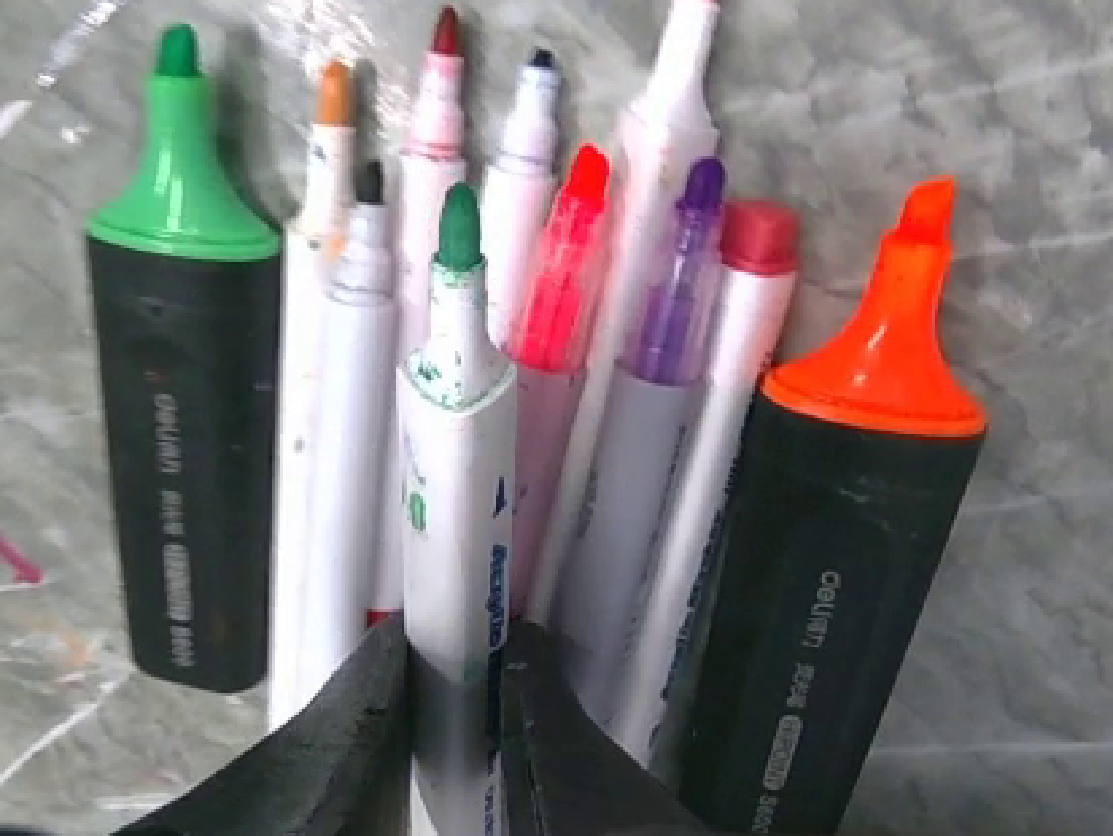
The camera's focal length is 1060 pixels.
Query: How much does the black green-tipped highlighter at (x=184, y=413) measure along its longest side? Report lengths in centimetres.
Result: 9.8 centimetres.
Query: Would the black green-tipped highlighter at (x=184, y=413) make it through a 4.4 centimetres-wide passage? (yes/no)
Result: Yes.
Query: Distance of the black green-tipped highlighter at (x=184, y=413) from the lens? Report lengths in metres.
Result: 0.147 metres.
